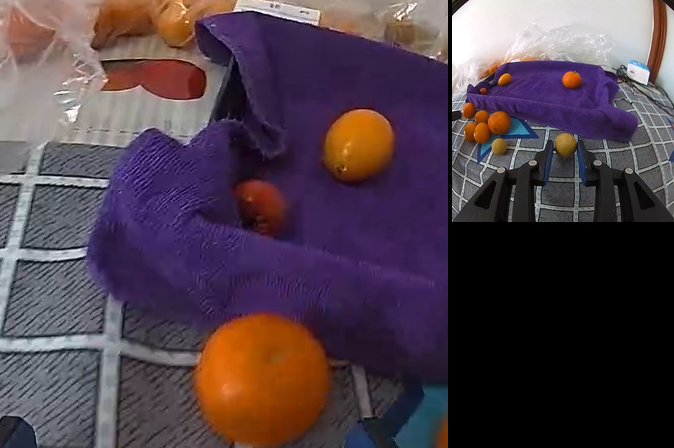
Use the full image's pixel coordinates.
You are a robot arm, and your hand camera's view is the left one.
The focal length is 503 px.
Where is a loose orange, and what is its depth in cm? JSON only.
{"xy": [262, 379], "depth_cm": 13.2}
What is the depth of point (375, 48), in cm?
26.7
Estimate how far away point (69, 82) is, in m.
0.199
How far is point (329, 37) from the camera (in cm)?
26.8
